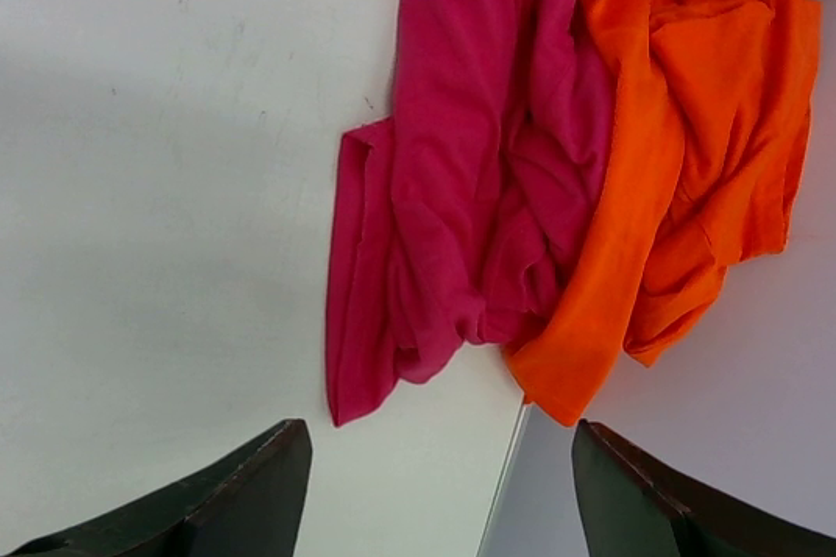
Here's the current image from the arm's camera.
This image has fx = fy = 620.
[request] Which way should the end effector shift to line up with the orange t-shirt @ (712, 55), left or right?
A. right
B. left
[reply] A. right
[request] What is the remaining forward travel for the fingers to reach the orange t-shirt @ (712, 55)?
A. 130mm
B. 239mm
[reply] B. 239mm
